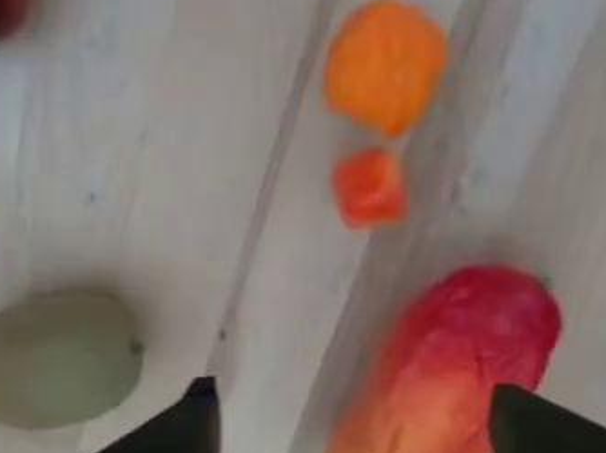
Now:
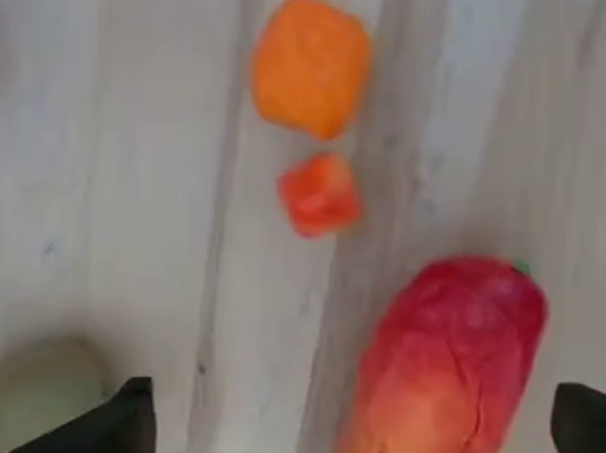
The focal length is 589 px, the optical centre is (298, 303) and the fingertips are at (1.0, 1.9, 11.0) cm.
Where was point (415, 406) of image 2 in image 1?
[434, 397]
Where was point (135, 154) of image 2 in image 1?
[194, 119]
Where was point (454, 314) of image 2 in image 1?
[482, 320]
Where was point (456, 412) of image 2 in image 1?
[470, 407]
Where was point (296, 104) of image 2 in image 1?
[370, 101]
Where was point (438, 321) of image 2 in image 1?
[465, 324]
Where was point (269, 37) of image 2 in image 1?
[353, 31]
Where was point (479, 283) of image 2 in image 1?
[508, 294]
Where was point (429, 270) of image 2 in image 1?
[459, 273]
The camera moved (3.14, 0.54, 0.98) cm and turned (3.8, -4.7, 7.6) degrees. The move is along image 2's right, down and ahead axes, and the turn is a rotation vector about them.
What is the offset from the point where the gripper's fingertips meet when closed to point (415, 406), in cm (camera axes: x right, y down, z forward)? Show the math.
Same point in image 1: (434, 397)
Lens distortion: small
Without the rotation = (434, 397) rotated by (-3.8, 4.7, -7.6) degrees = (502, 417)
Disparity in x = 502 − 415 = 87 px
Pixels from centre = 502 − 298 = 204 px
Depth = (focal length × move right − pixels from centre × move ahead) ÷ disparity = (589 × 3.14 − 204 × 0.98) ÷ 87 = (1849.46 − 199.92) ÷ 87 = 1649.54 ÷ 87 = 19.0 cm
Right of the camera = (x − centre x) × depth ÷ focal length = (415 − 298) × 19.0 ÷ 589 = 3.8 cm
Down from the camera = (y − centre y) × depth ÷ focal length = (406 − 303) × 19.0 ÷ 589 = 3.3 cm
Offset = (right, down, depth) − fingertips = (3.8, 3.3, 19.0) − (1.0, 1.9, 11.0) = (2.8, 1.4, 8.0) cm
Between the fingers? no
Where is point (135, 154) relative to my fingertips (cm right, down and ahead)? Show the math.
Same point in image 1: (194, 119)
Lens distortion: small
Without the rotation = (194, 119) rotated by (-3.8, 4.7, -7.6) degrees = (224, 175)
Disparity in x = 224 − 135 = 89 px
Pixels from centre = 224 − 298 = -74 px
Depth = (focal length × move right − pixels from centre × move ahead) ÷ disparity = (589 × 3.14 − (-74) × 0.98) ÷ 89 = (1849.46 − (-72.52)) ÷ 89 = 1921.98 ÷ 89 = 21.6 cm
Right of the camera = (x − centre x) × depth ÷ focal length = (135 − 298) × 21.6 ÷ 589 = -6.0 cm
Down from the camera = (y − centre y) × depth ÷ focal length = (154 − 303) × 21.6 ÷ 589 = -5.5 cm
Offset = (right, down, depth) − fingertips = (-6.0, -5.5, 21.6) − (1.0, 1.9, 11.0) = (-7.0, -7.4, 10.6) cm
Between the fingers? no
